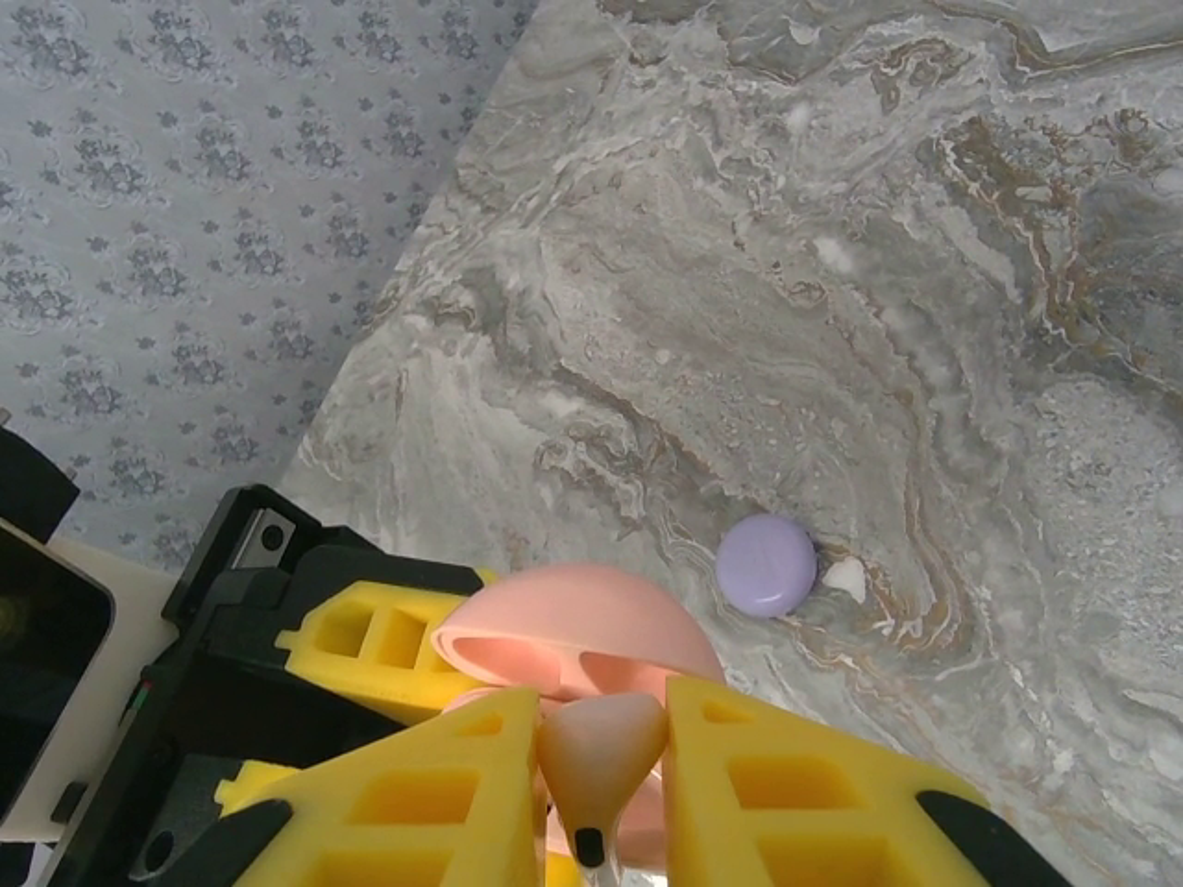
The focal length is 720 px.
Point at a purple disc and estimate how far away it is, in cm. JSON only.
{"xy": [768, 564], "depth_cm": 33.7}
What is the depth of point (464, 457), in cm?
52.9
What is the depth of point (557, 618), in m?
0.100
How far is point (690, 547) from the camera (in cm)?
38.9
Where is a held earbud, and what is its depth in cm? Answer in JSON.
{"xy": [601, 741], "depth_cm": 8.2}
